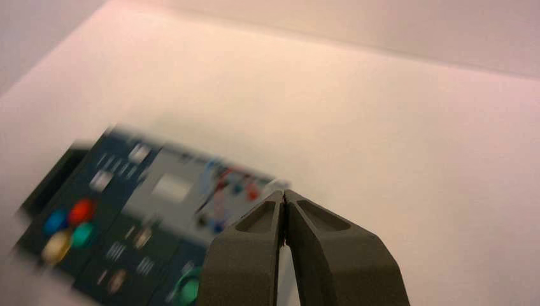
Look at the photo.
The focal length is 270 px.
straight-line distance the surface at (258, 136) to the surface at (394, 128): 233 mm.
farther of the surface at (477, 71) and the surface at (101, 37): The surface at (101, 37).
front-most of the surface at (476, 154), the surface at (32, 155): The surface at (476, 154).
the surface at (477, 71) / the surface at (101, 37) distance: 869 mm.
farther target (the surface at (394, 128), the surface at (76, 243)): The surface at (394, 128).
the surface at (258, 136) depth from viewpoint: 484 mm.
